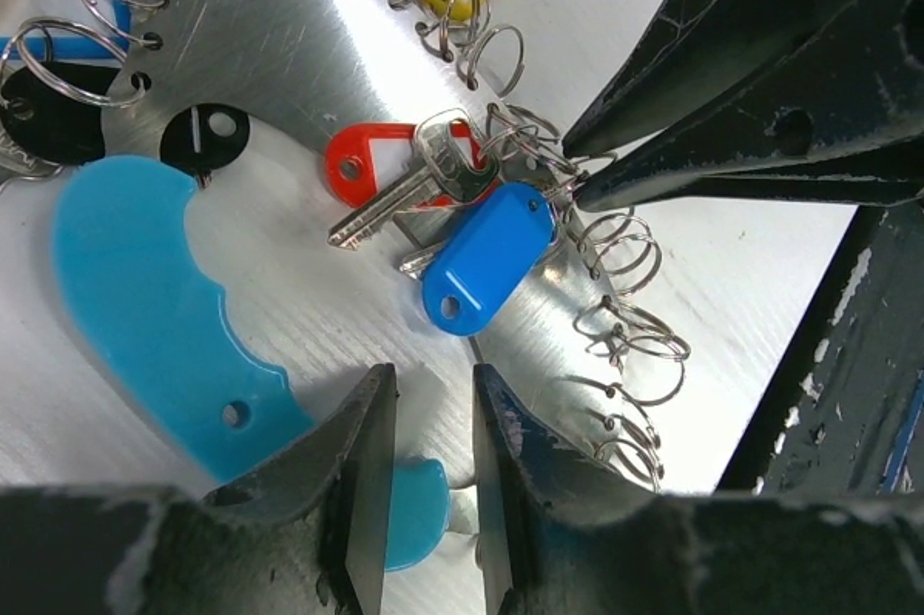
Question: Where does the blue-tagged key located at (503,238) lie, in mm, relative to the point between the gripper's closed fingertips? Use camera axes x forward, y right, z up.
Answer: (10, 19, 35)

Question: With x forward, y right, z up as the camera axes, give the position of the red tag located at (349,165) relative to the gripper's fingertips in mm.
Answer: (2, -20, 53)

